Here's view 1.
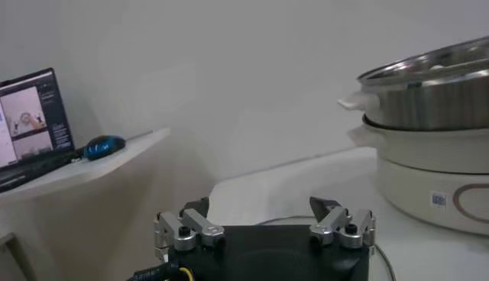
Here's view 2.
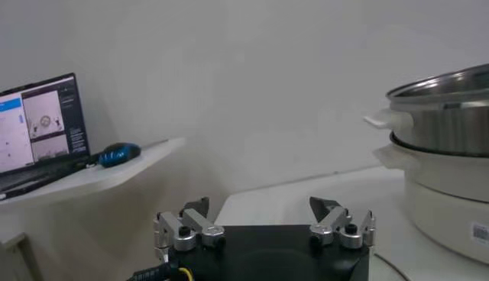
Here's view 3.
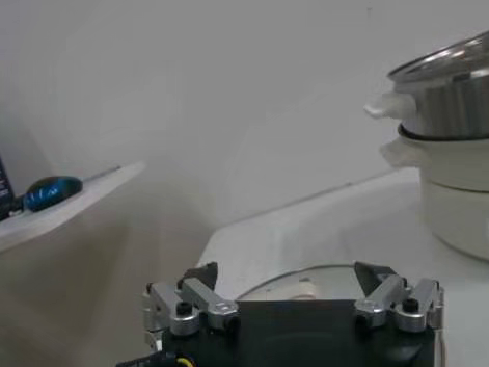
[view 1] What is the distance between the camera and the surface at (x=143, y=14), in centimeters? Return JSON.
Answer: {"result_cm": 69}
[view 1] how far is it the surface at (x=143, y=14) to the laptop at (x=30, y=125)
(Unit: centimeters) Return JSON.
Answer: {"result_cm": 45}
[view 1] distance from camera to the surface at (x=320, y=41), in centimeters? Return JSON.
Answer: {"result_cm": 66}
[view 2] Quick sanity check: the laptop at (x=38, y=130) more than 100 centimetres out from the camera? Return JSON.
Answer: {"result": false}
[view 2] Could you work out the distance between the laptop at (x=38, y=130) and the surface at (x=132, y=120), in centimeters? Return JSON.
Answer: {"result_cm": 26}
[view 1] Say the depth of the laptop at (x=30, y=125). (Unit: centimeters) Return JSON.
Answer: {"result_cm": 70}
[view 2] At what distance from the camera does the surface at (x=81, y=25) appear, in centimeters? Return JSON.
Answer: {"result_cm": 73}
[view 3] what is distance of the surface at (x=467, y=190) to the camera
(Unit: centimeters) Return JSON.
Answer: {"result_cm": 33}
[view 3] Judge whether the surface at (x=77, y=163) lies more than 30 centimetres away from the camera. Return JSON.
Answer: {"result": true}
